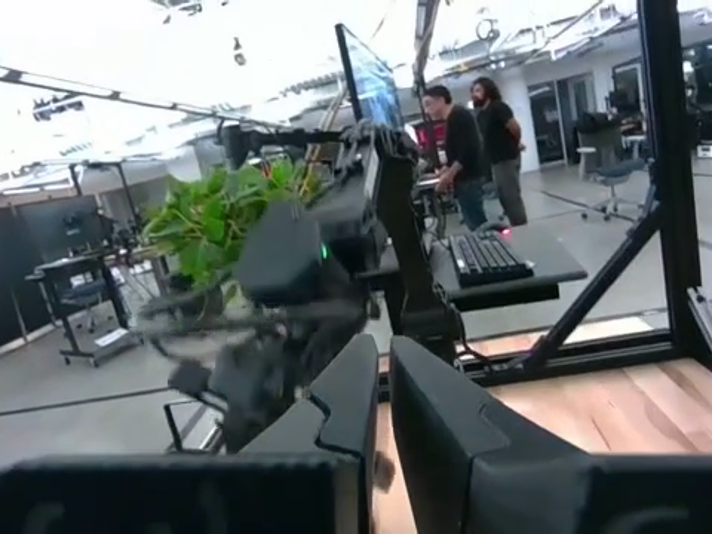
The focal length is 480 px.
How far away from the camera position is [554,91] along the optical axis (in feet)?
15.064

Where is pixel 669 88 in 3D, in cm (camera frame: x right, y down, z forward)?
(36.6, -20.9, 57.1)

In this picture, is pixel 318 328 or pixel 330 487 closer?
pixel 330 487

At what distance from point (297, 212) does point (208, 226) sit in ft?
1.026

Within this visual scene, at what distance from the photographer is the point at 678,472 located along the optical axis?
0.116 feet

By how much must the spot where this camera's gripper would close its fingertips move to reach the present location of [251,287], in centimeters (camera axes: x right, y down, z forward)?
(-7.3, -0.7, 19.7)

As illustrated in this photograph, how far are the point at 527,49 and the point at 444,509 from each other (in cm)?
513.4

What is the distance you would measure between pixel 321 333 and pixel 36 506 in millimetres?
293

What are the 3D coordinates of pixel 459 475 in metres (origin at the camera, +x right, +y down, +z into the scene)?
(0.013, 0.026, 0.060)

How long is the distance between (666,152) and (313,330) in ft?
1.679

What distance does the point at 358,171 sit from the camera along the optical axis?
1.427 feet

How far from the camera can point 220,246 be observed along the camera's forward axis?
600 millimetres

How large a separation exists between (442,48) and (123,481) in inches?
194.55

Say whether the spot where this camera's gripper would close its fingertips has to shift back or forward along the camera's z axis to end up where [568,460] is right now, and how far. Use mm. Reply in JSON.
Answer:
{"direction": "back", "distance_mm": 71}

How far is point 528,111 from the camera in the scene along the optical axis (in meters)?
4.619

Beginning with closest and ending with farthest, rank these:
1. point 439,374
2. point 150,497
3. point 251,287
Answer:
1. point 150,497
2. point 439,374
3. point 251,287

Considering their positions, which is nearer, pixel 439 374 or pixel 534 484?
pixel 534 484

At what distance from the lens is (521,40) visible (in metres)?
4.487

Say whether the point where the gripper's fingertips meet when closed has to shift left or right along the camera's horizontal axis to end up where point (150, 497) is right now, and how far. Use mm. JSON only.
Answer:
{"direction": "left", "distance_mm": 21}

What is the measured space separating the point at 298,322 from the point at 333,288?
0.106 feet

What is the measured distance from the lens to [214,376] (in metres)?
0.338

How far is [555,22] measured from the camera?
176.21 inches

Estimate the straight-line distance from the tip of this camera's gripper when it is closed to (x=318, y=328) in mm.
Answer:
218

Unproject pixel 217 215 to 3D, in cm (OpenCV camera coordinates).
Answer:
(-17.7, -6.5, 60.5)

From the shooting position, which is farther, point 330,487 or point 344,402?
point 344,402

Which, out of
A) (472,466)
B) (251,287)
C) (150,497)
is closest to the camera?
(150,497)

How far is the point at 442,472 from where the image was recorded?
0.220 ft
